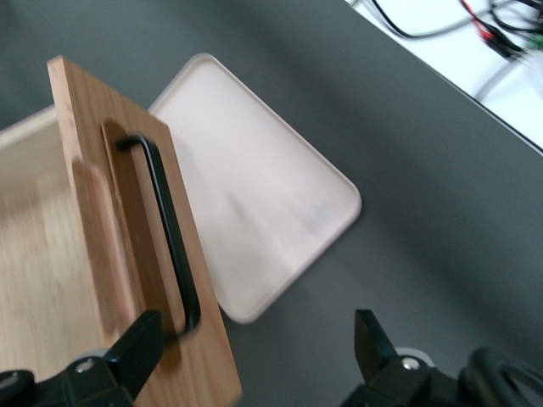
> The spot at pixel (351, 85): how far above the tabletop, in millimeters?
~0 millimetres.
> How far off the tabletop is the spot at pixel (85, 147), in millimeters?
~298 millimetres.
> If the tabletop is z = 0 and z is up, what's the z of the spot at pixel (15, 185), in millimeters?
~214 millimetres.
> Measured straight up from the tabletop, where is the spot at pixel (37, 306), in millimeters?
~219 millimetres.
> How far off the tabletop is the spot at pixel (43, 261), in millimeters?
~217 millimetres.
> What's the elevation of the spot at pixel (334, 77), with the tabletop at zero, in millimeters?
~0 millimetres.
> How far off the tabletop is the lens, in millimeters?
~478 millimetres.
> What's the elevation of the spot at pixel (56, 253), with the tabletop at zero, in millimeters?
~216 millimetres.
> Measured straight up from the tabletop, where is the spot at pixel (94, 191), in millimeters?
~294 millimetres.
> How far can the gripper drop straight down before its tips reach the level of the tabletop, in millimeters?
~327 millimetres.
